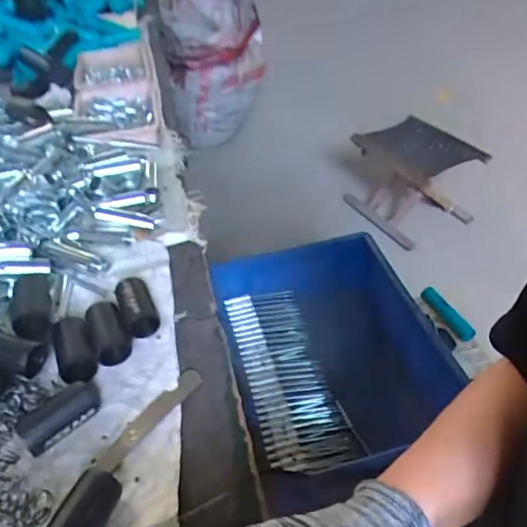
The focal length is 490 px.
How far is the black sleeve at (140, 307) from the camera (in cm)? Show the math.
Edges: (124, 279), (148, 336)
Physical size ≈ 6.4 cm
Size in pixels = √((148 − 124)² + (336 − 279)²) = 62 px
Depth = focal length × physical size ÷ size in pixels = 490 × 6.4 ÷ 62 = 50.6 cm
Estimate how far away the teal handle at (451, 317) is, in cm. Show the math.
Edges: (424, 289), (471, 339)
Physical size ≈ 12.5 cm
Size in pixels = √((471 − 424)² + (339 − 289)²) = 69 px
Depth = focal length × physical size ÷ size in pixels = 490 × 12.5 ÷ 69 = 88.8 cm
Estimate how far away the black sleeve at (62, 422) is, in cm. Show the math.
Edges: (24, 440), (98, 387)
Physical size ≈ 7.7 cm
Size in pixels = √((98 − 24)² + (440 − 387)²) = 91 px
Depth = focal length × physical size ÷ size in pixels = 490 × 7.7 ÷ 91 = 41.5 cm
